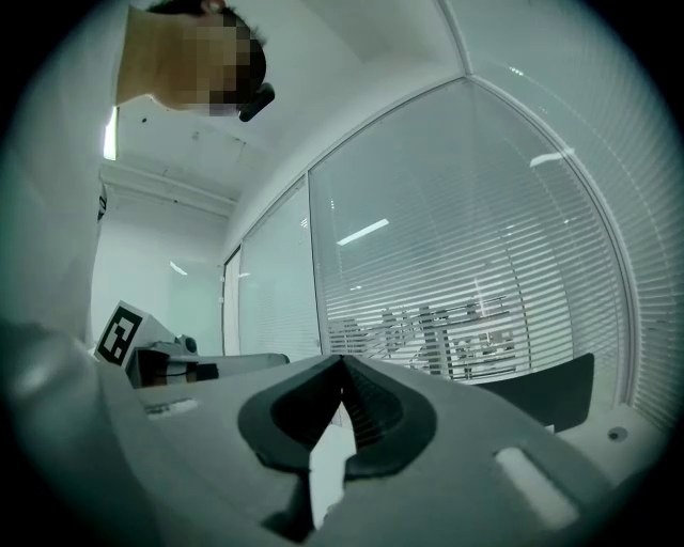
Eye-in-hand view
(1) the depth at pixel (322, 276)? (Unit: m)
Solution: 0.841
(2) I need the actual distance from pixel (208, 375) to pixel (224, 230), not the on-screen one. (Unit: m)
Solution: 3.324
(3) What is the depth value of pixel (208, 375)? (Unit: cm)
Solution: 8.5
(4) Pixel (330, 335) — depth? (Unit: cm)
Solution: 74.5
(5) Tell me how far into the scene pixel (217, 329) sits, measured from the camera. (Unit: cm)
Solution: 201.3
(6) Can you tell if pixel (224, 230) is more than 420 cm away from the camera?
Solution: No
